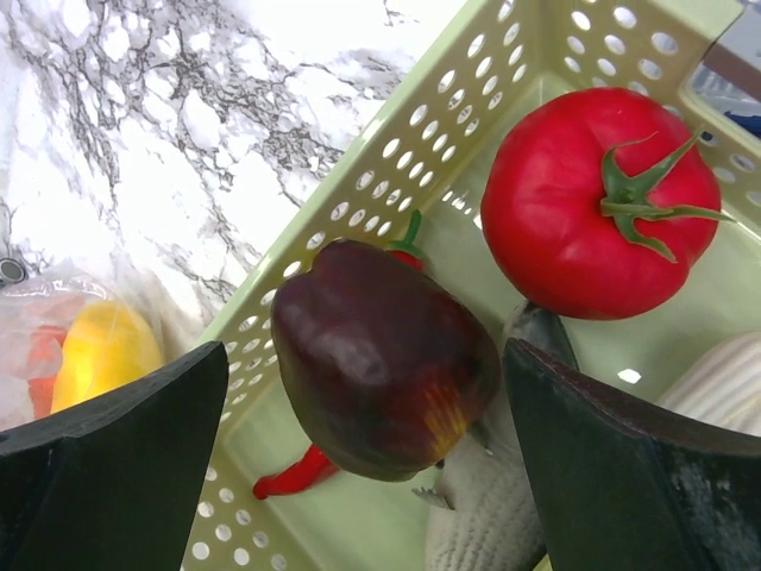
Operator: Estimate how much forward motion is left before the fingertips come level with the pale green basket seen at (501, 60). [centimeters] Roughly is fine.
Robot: About 10 centimeters along the axis.
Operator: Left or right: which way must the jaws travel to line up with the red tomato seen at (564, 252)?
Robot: That's right.
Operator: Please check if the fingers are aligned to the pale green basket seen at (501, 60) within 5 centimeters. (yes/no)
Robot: No
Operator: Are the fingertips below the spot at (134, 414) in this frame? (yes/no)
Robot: No.
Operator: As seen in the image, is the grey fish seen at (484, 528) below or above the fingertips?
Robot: The grey fish seen at (484, 528) appears below the fingertips in the image.
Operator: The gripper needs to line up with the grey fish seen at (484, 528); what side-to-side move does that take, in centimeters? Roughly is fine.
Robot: 5 centimeters right, more or less.
